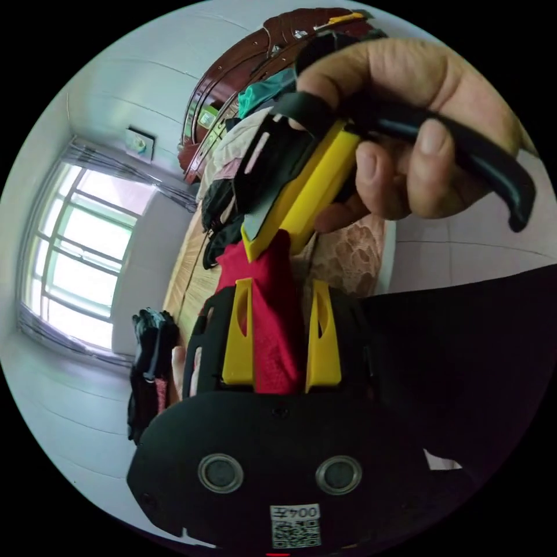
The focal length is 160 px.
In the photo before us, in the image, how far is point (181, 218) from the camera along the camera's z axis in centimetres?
250.6

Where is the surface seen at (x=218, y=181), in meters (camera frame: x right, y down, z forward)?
(-0.312, -0.506, 0.690)

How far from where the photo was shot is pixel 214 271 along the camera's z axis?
0.662 metres

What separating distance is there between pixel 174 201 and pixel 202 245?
2.338m

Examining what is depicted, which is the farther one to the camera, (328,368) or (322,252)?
(322,252)

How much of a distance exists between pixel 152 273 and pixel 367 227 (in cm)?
303.6

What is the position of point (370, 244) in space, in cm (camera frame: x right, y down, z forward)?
(20.4, -8.9, 33.5)

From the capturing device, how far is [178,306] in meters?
0.976

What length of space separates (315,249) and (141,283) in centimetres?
301.2

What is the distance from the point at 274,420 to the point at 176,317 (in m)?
1.180

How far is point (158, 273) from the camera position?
231.5 centimetres

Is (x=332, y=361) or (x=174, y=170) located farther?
(x=174, y=170)

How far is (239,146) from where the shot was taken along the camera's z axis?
538 millimetres

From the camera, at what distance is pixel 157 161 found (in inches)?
70.85

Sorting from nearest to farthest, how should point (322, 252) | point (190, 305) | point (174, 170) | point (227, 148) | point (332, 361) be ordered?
1. point (332, 361)
2. point (322, 252)
3. point (227, 148)
4. point (190, 305)
5. point (174, 170)

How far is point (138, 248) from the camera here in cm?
206.6

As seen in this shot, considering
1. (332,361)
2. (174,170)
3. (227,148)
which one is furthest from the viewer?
(174,170)

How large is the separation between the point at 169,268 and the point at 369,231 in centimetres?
298.2

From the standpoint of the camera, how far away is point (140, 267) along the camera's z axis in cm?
210.6

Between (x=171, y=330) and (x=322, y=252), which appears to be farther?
(x=171, y=330)

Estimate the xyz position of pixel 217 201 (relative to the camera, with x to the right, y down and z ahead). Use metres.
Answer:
(-0.295, -0.385, 0.676)

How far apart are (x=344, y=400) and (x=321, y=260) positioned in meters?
0.261

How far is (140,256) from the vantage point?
2.094 meters
